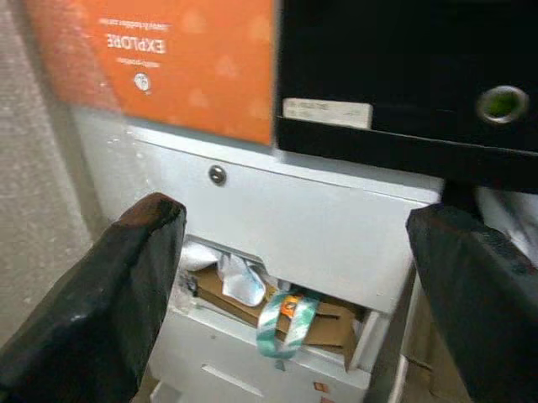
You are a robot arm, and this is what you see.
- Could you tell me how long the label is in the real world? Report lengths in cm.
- I'd put the label at 7.1 centimeters.
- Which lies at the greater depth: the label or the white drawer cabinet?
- The white drawer cabinet is deeper.
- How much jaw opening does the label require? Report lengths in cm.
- Approximately 1.8 centimeters.
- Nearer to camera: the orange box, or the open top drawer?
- The orange box is in front.
